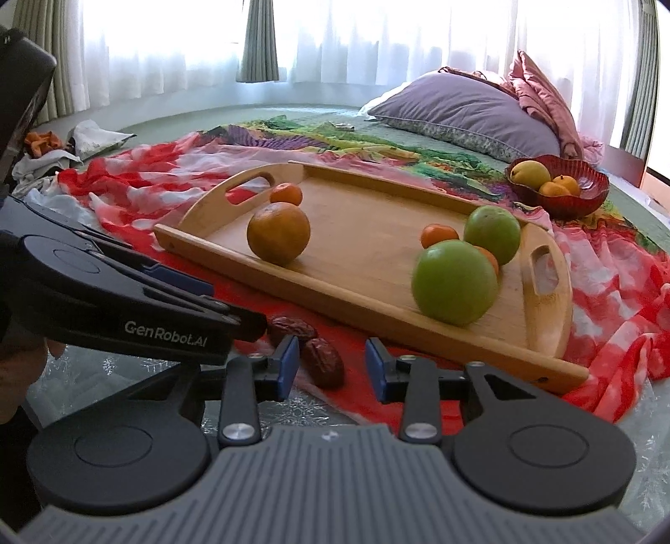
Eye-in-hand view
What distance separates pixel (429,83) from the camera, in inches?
36.9in
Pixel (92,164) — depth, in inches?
17.5in
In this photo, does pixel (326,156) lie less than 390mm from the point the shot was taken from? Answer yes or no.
no
